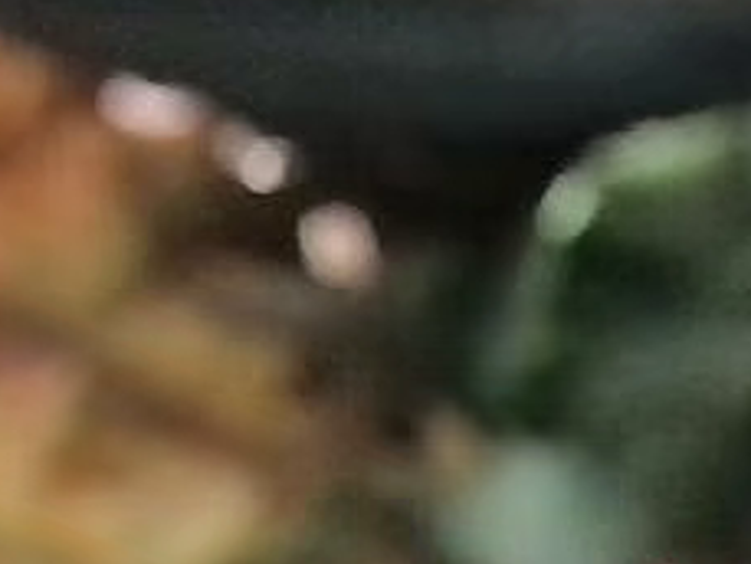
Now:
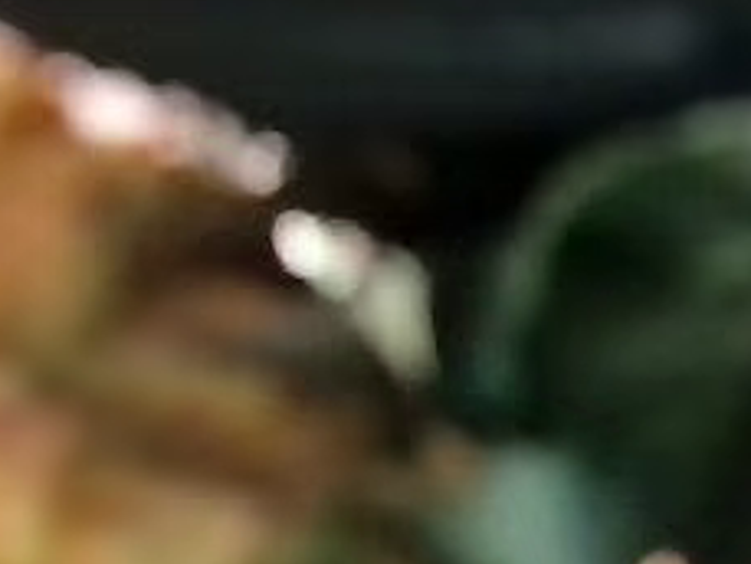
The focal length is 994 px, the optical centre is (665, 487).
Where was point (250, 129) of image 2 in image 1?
on the gripper
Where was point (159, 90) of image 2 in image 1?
on the gripper
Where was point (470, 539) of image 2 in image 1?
moved
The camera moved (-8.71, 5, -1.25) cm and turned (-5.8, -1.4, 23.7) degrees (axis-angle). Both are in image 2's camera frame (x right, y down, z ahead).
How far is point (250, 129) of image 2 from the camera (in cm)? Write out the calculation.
Match in image 1: it moves with the camera, so can't triangulate
Estimated depth ≈ 6.2 cm
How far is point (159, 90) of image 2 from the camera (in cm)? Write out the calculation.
Match in image 1: it moves with the camera, so can't triangulate
Estimated depth ≈ 6.0 cm
